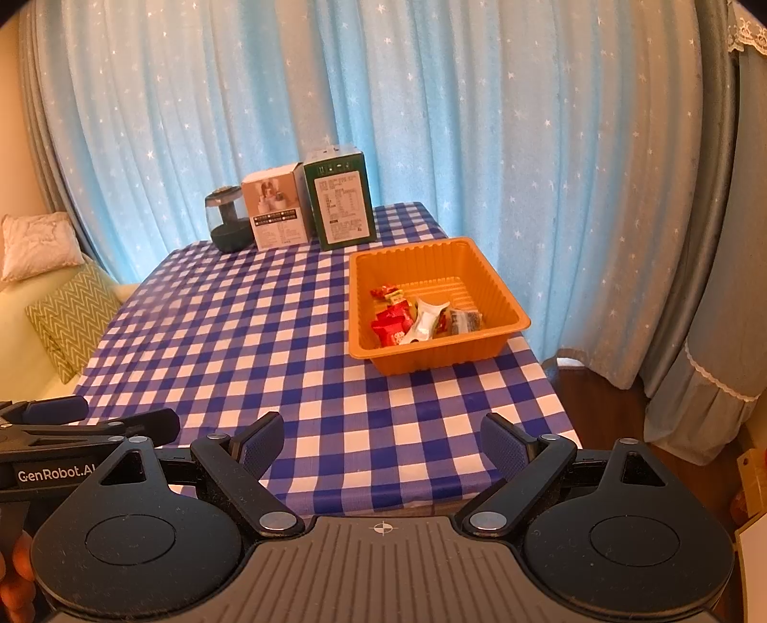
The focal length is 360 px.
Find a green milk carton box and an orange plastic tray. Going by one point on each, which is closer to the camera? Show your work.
Green milk carton box: at (336, 174), depth ~ 68.8 cm
Orange plastic tray: at (435, 271), depth ~ 62.2 cm
Comparison: 62.2 < 68.8
Closer: orange plastic tray
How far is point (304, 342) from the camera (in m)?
0.539
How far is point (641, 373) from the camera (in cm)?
121.4
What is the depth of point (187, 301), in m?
0.699
